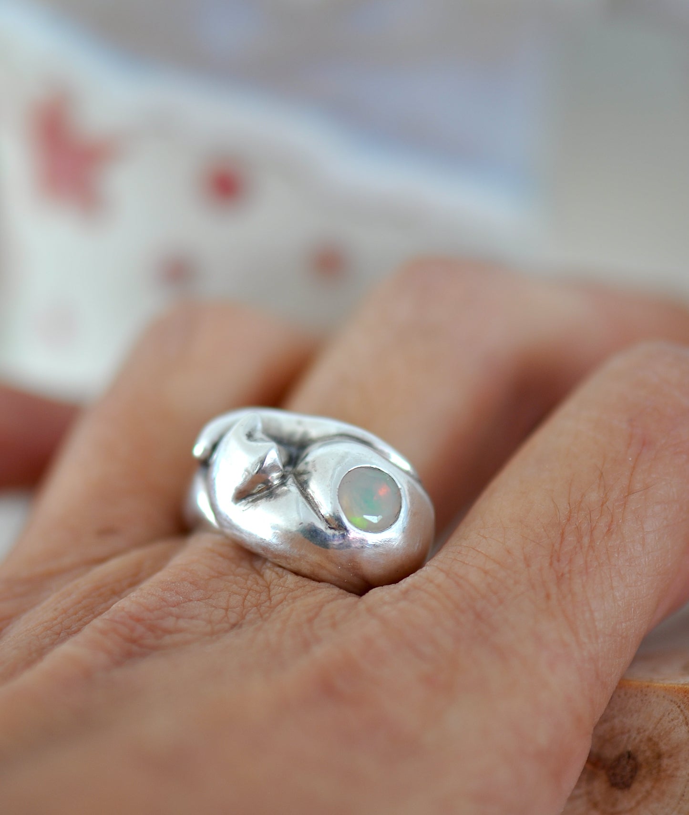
Length of the silver ring at (x=311, y=498)? Report lengths in inches. Return JSON.
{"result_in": 0.9}

Measure the silver ring at (x=311, y=498) to the opal stone at (x=370, y=499), straight line. Report lengths in inches. Return JSON.
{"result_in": 0.2}

How far from the camera would you say the opal stone at (x=370, y=499) is? Report lengths in inches. Return JSON.
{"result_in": 3.7}

